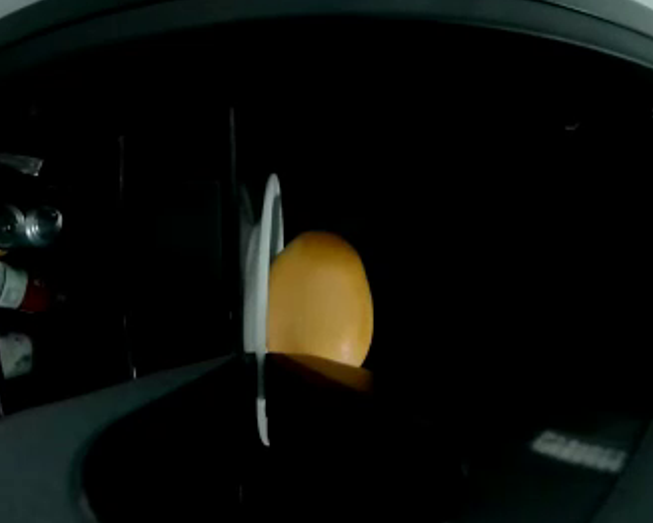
The surface at x=202, y=20 is at a depth of 0.07 m.
The camera is separated from the surface at x=260, y=364 by 0.10 m.
The distance from the camera to the surface at x=86, y=2 is 0.06 m.
The distance between the lens and the surface at x=486, y=12 is 0.08 m.
